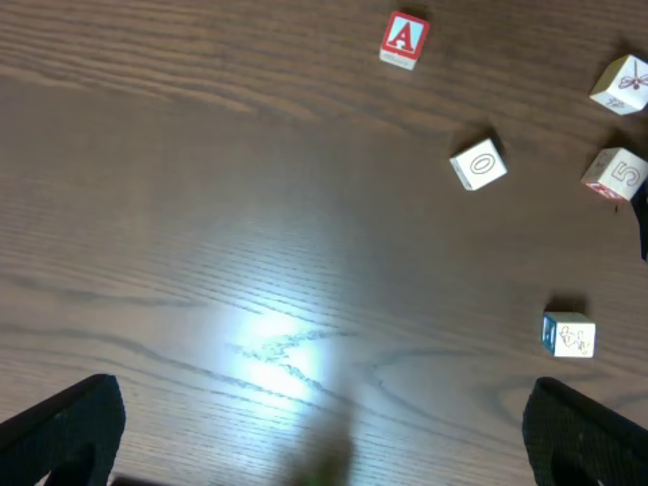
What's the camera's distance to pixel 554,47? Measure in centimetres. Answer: about 35.5 cm
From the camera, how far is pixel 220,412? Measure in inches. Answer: about 16.9 in
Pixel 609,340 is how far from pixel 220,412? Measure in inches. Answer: about 14.3 in
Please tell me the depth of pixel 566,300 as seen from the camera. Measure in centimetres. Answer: about 38.3 cm
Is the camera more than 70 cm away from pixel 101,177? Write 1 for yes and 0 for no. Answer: 0
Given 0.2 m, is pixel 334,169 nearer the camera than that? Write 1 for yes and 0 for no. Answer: 0
